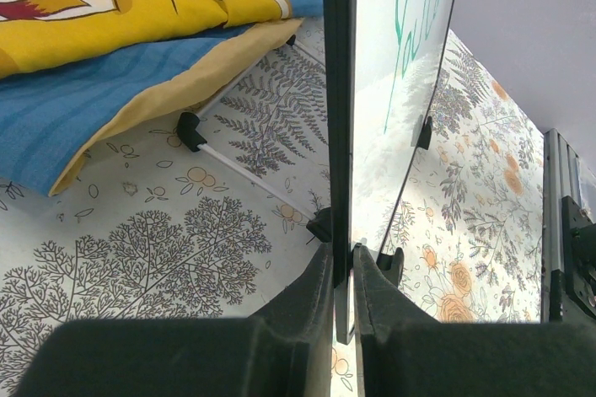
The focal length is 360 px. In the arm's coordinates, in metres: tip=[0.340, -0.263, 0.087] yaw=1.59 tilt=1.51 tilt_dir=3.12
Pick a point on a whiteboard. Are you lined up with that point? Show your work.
Whiteboard: pixel (382, 46)
Spot straight below the gripper: (345, 251)
Gap right in the picture ≈ -0.031 m, ignoring height (the point only appears right of the landing spot because of the viewpoint)
Gap up in the picture ≈ 0.031 m
Picture right, in the arm's axes = (cos(yaw), sin(yaw)) = (cos(1.59), sin(1.59)) = (-0.019, 1.000)
Picture up, in the arm's axes = (-sin(yaw), cos(yaw)) = (-1.000, -0.019)
Move = gap right × picture right + gap up × picture up = -0.031 × (-0.019, 1.000) + 0.031 × (-1.000, -0.019) = (-0.030, -0.032) m
Goal = tip + move = (0.340, -0.263) + (-0.030, -0.032) = (0.310, -0.295) m
Distance to move = √((-0.030)² + (-0.032)²) = 0.044 m
Lined up (within 0.02 m)? 0.044 ≥ 0.02, so no
